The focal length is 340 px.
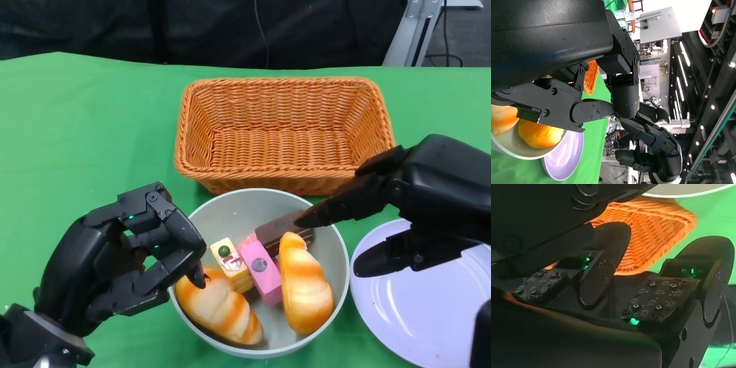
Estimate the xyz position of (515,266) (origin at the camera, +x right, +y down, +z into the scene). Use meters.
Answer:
(-0.021, -0.002, 0.079)

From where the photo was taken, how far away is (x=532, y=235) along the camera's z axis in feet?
0.255

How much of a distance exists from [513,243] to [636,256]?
467 mm

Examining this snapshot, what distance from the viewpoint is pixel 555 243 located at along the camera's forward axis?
0.273ft

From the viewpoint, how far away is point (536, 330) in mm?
66

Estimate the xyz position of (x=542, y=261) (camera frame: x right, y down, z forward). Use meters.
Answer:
(-0.016, -0.004, 0.082)

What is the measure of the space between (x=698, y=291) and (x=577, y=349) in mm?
51

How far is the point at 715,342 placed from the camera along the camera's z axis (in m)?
1.145

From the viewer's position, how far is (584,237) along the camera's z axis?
87 mm

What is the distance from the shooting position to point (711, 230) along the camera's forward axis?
1.942 ft

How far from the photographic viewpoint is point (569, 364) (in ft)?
0.222

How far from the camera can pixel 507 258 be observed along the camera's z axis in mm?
77

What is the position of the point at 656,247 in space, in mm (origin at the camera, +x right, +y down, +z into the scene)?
(64, -43, 505)

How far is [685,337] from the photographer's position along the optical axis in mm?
94

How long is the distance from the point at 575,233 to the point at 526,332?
30 mm
